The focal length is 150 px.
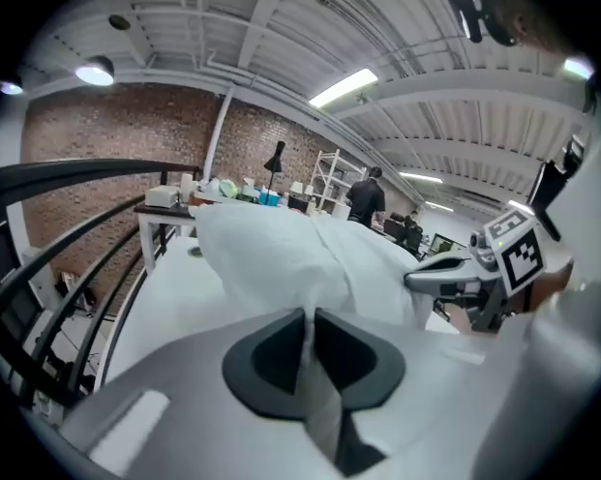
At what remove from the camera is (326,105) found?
2.272 m

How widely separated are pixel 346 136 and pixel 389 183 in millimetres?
2511

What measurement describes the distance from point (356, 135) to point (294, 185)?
1914 mm

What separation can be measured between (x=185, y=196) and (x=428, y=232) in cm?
696.9

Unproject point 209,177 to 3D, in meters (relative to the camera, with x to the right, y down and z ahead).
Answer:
(-1.654, -1.126, 2.301)

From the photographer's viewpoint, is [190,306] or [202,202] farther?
[202,202]

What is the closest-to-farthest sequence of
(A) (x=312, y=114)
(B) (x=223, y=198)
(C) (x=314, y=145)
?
1. (B) (x=223, y=198)
2. (A) (x=312, y=114)
3. (C) (x=314, y=145)

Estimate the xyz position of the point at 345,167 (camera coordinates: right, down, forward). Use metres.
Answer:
(1.030, -1.678, 3.114)

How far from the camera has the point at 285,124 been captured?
2500 mm

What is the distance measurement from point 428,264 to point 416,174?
435.0 centimetres

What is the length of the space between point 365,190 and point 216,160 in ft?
8.397

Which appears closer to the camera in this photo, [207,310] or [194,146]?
[207,310]

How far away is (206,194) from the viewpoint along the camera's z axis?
2.164ft

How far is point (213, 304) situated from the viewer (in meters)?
0.247

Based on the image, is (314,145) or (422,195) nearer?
(314,145)

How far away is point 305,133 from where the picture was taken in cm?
273.6

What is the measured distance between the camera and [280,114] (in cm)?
235.2

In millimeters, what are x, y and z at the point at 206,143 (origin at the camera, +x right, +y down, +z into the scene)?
(-1684, -1710, 2077)

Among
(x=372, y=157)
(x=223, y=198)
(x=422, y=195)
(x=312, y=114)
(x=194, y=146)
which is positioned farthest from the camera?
(x=422, y=195)

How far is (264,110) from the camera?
2232mm

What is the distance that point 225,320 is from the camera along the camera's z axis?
224mm

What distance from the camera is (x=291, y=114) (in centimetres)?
243.1

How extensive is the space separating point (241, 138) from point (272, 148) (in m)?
0.628
